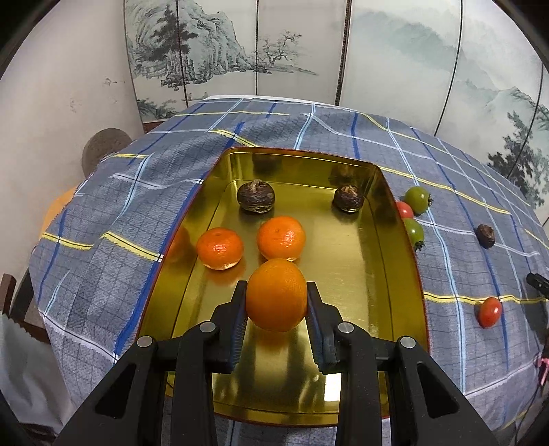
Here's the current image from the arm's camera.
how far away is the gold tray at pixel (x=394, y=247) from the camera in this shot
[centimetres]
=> 16.4
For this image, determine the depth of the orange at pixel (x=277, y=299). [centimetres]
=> 9.7
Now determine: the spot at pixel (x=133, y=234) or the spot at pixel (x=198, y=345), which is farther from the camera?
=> spot at pixel (x=133, y=234)
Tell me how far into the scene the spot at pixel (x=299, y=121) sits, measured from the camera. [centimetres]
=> 33.3
